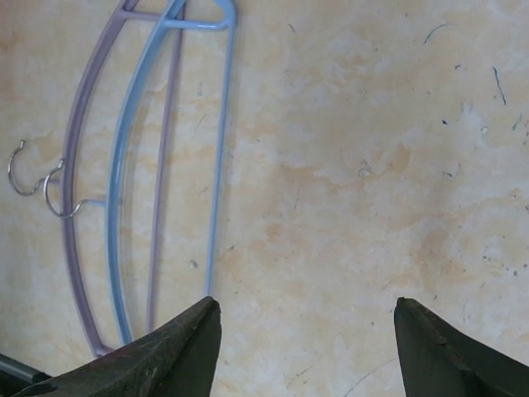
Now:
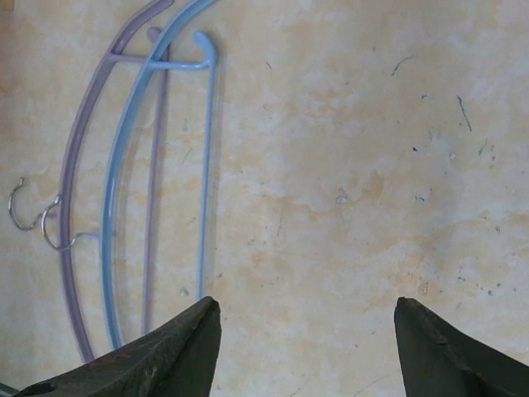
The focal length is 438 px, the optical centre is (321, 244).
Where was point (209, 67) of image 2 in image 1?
[228, 27]
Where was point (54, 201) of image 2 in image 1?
[58, 165]
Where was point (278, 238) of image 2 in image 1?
[295, 211]
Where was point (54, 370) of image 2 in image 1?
[54, 342]
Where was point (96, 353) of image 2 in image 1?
[98, 325]
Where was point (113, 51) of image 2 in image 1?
[124, 8]
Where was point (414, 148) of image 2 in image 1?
[444, 121]
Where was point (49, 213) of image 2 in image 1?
[52, 178]
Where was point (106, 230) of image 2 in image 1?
[112, 197]
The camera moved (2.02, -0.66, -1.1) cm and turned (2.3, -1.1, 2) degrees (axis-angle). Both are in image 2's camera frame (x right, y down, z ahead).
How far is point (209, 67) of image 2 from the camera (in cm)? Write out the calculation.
In image 1: (228, 27)
Lens distortion: small
Without the rotation = (228, 27) rotated by (-2.3, 1.1, -2) degrees = (231, 52)
Shift in x = 231 - 209 = 22 px
Pixels from centre = 231 - 321 = -90 px
Depth = (focal length * move right - pixels from centre * move ahead) / shift = (438 * 2.02 - (-90) * (-1.1)) / 22 = (884.76 - 99) / 22 = 785.76 / 22 = 35.7 cm
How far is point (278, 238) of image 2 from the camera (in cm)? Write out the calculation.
In image 1: (295, 211)
Lens distortion: small
Without the rotation = (295, 211) rotated by (-2.3, 1.1, -2) degrees = (303, 229)
Shift in x = 303 - 278 = 25 px
Pixels from centre = 303 - 321 = -18 px
Depth = (focal length * move right - pixels from centre * move ahead) / shift = (438 * 2.02 - (-18) * (-1.1)) / 25 = (884.76 - 19.8) / 25 = 864.96 / 25 = 34.6 cm
